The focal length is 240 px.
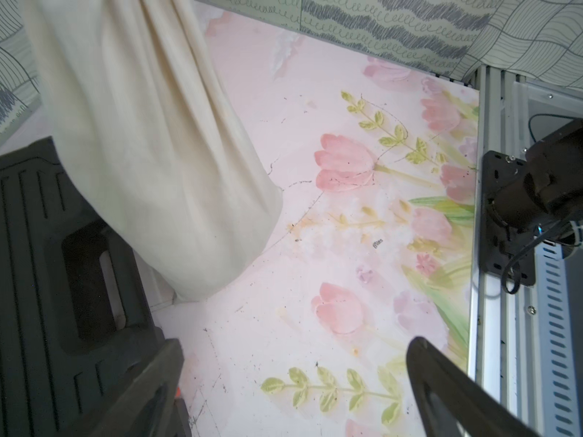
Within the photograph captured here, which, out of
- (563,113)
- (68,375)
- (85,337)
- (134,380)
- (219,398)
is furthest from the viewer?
(563,113)

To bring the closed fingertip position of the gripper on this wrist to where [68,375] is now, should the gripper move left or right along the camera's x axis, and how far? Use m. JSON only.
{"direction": "left", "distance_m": 0.188}

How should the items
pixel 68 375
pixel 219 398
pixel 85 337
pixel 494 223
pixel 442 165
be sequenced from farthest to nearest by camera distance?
pixel 442 165
pixel 494 223
pixel 219 398
pixel 85 337
pixel 68 375

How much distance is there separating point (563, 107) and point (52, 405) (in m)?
0.840

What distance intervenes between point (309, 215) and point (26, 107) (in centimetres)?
49.6

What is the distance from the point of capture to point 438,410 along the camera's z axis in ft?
0.268

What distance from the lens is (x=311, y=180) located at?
14.96 inches

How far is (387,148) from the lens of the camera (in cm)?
41.0

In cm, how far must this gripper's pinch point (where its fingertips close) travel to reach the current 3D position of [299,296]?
22.8

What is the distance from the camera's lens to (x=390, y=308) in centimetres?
32.0

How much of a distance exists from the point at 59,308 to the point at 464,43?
0.732m

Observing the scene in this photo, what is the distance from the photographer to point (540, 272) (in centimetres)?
34.5

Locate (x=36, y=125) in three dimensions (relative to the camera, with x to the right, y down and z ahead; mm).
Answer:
(-399, -137, 385)

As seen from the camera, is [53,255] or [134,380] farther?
[53,255]

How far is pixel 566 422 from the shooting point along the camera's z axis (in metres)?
0.288

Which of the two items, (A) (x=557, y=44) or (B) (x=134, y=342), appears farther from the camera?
(A) (x=557, y=44)

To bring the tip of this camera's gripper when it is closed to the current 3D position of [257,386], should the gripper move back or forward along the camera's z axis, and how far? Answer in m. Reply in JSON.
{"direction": "forward", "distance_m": 0.187}

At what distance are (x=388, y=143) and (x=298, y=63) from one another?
228mm

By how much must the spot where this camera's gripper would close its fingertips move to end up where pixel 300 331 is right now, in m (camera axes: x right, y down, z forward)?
(0.009, 0.082, 0.209)

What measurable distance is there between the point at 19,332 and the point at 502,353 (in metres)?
0.517

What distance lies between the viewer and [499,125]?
43.9 cm

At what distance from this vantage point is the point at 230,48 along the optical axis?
18.50 inches

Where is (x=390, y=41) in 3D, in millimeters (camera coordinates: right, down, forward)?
(215, -360, 520)

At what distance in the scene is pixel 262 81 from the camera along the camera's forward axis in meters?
0.445

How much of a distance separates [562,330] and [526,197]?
0.565ft

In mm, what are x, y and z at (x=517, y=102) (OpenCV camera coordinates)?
(436, -210, 462)

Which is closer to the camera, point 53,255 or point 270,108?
point 53,255
